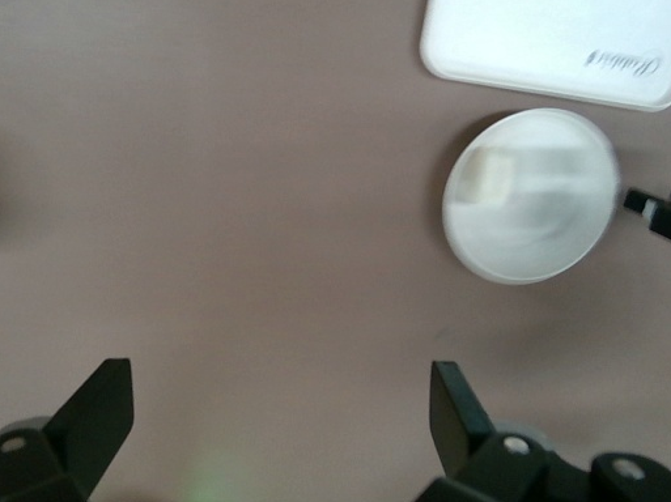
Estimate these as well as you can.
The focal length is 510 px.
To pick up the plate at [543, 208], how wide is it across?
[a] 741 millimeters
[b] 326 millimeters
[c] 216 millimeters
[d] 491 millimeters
[c] 216 millimeters
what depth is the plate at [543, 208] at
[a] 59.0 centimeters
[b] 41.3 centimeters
[a] 59.0 centimeters
